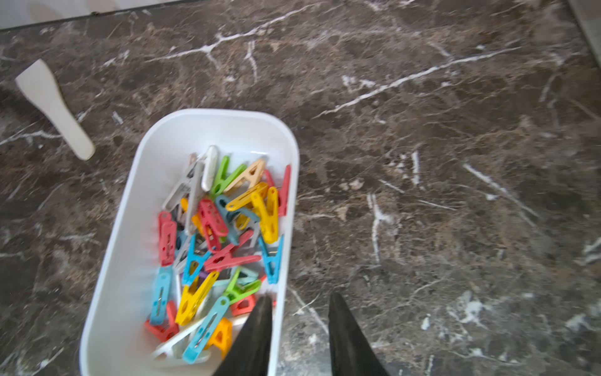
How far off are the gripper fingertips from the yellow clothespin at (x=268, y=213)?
roughly 14.5 cm
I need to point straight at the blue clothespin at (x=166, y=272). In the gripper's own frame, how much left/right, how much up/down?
left 15.0 cm and down 9.7 cm
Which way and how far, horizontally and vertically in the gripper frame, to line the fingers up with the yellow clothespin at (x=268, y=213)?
left 3.6 cm and down 4.1 cm
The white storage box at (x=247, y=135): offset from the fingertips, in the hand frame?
left 6.0 cm, up 3.1 cm and forward 17.3 cm
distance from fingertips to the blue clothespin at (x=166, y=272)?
roughly 20.8 cm
